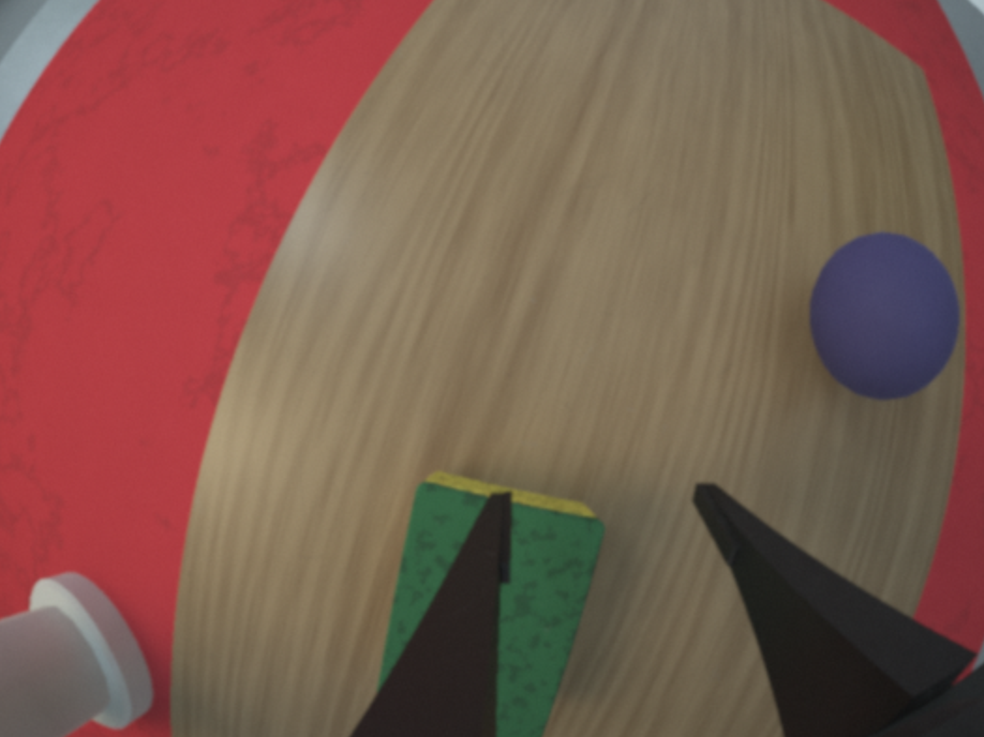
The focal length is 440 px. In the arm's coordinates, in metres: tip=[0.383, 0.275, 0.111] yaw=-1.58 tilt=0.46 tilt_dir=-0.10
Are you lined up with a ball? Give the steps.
Ball: pixel (883, 315)
Where the gripper would land: (572, 473)
Gap right in the image ≈ 0.100 m
Gap up in the image ≈ 0.047 m
Image right, in the arm's axes = (cos(yaw), sin(yaw)) = (cos(-1.58), sin(-1.58)) = (-0.009, -1.000)
Image up, in the arm's axes = (-sin(yaw), cos(yaw)) = (1.000, -0.009)
Move = gap right * image right + gap up * image up = 0.100 * (-0.009, -1.000) + 0.047 * (1.000, -0.009) = (0.046, -0.100) m
Target = tip + move = (0.383, 0.275) + (0.046, -0.100) = (0.429, 0.175) m
Distance to move = sqrt(0.046^2 + (-0.100)^2) = 0.110 m
Lined up (within 0.02 m)? 0.110 >= 0.02, so no
